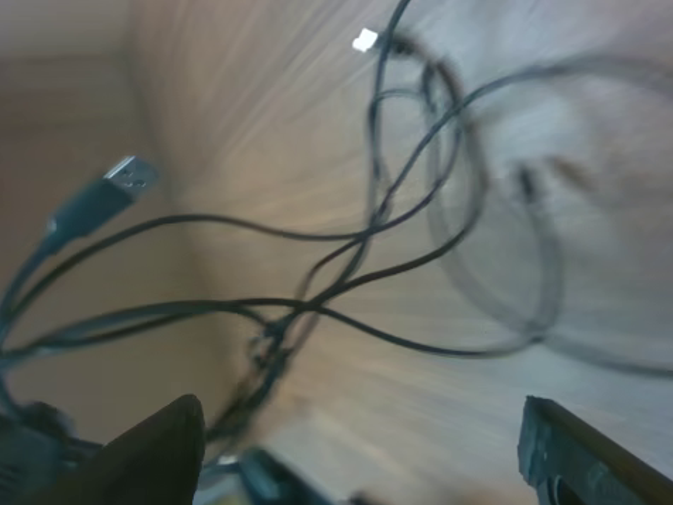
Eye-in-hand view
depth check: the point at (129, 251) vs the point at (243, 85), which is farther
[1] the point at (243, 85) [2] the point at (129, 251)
[2]
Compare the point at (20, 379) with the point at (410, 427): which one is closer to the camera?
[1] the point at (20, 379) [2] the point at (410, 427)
[2]
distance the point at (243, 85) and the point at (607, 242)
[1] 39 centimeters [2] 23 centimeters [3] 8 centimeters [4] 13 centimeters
[1]
